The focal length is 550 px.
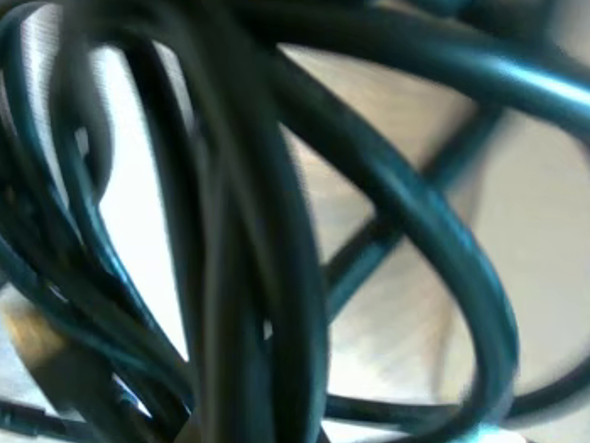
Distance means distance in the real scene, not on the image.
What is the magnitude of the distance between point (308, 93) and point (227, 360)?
3.3 cm

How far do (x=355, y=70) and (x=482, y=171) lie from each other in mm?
470

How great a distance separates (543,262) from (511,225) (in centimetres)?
7.1

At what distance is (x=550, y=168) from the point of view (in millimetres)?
818

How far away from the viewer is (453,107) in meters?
0.68

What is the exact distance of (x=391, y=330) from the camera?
69.4cm

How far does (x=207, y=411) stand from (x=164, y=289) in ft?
0.93

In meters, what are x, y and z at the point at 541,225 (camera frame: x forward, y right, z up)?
(0.834, 0.363, -0.007)

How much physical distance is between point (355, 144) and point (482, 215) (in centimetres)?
86.3

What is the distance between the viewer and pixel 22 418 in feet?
0.87

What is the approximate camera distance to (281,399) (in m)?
0.07

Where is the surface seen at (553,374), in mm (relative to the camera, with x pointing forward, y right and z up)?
(851, 389, -232)

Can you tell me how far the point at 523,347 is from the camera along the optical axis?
0.87 metres

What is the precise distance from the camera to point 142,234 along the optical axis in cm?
32.5

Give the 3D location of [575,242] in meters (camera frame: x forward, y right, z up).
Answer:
(0.811, 0.400, -0.031)

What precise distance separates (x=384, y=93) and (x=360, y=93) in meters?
0.05

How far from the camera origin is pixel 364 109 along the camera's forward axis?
19.45 inches

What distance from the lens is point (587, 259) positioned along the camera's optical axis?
2.643 ft
